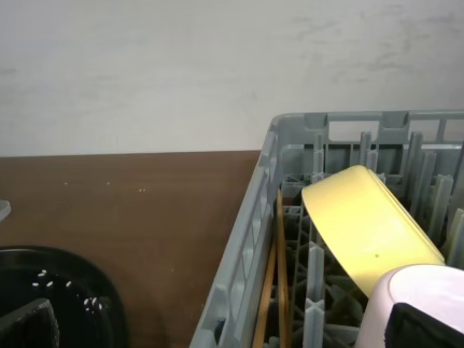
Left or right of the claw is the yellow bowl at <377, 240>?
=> right
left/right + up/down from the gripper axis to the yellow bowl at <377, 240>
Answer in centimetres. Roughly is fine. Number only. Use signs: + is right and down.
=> (10, 5)
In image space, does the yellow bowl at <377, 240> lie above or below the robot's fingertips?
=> above
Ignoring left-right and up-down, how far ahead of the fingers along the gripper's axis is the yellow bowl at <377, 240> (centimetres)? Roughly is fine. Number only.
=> 11
